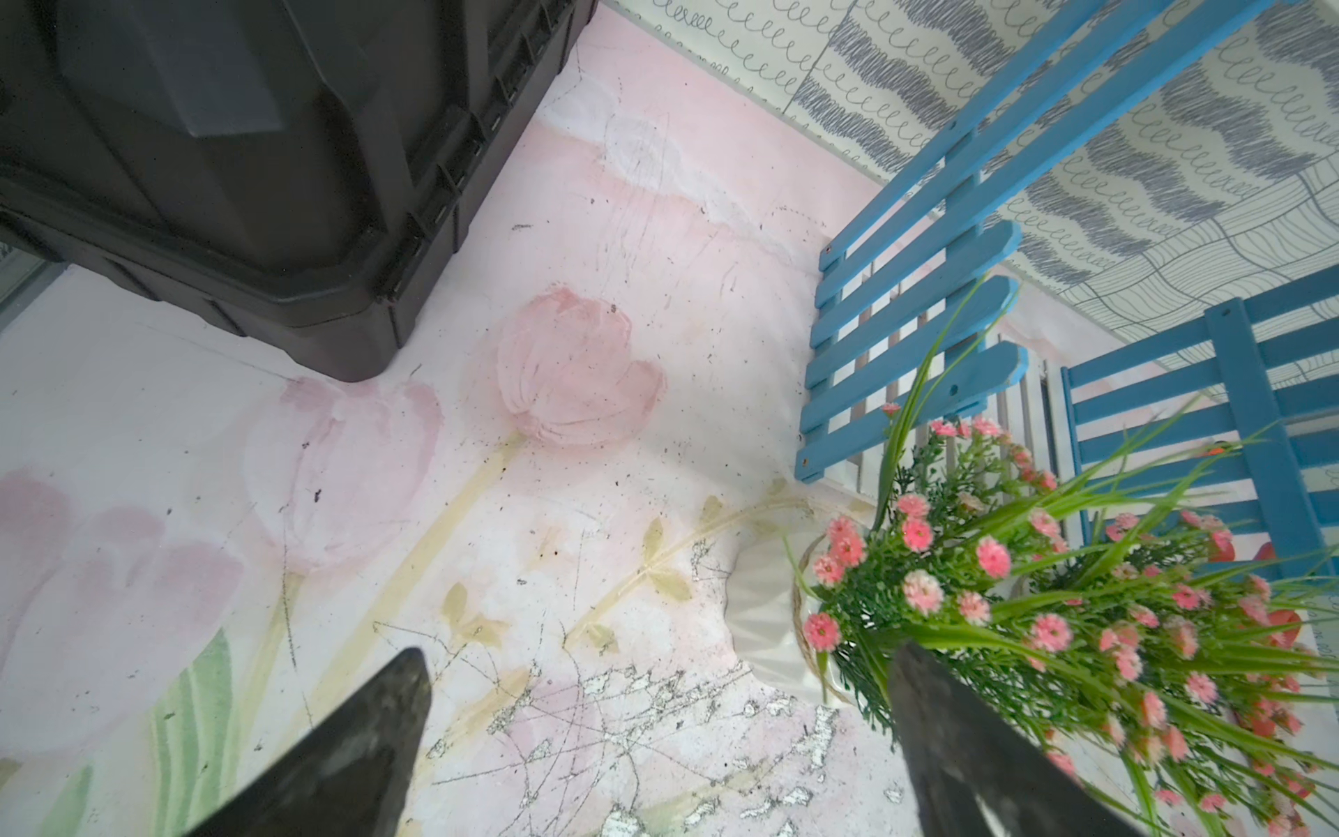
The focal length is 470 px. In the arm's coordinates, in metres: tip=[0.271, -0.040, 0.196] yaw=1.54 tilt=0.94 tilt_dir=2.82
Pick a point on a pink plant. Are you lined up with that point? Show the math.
Pink plant: at (992, 556)
Spot straight below the gripper: (538, 643)
Offset right in the image ≈ 0.104 m
Offset up in the image ≈ 0.026 m
Image right, in the arm's axes = (cos(yaw), sin(yaw)) = (cos(1.54), sin(1.54)) = (0.031, 1.000)
Image up, in the arm's axes = (-sin(yaw), cos(yaw)) = (-1.000, 0.031)
Move = offset right · image right + offset up · image up = 0.104 · (0.031, 1.000) + 0.026 · (-1.000, 0.031) = (-0.023, 0.105) m
Target = tip + move = (0.271, -0.040) + (-0.023, 0.105) = (0.248, 0.065) m
Length of the move = √((-0.023)² + 0.105²) = 0.107 m
Lined up (within 0.02 m)? 0.107 ≥ 0.02, so no
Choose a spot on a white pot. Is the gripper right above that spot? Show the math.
White pot: at (769, 608)
Spot straight below the gripper: (538, 643)
Offset right in the image ≈ 0.113 m
Offset up in the image ≈ 0.016 m
Image right, in the arm's axes = (cos(yaw), sin(yaw)) = (cos(1.54), sin(1.54)) = (0.031, 1.000)
Image up, in the arm's axes = (-sin(yaw), cos(yaw)) = (-1.000, 0.031)
Move = offset right · image right + offset up · image up = 0.113 · (0.031, 1.000) + 0.016 · (-1.000, 0.031) = (-0.012, 0.113) m
Target = tip + move = (0.271, -0.040) + (-0.012, 0.113) = (0.259, 0.073) m
Length of the move = √((-0.012)² + 0.113²) = 0.114 m
Lined up (within 0.02 m)? 0.114 ≥ 0.02, so no
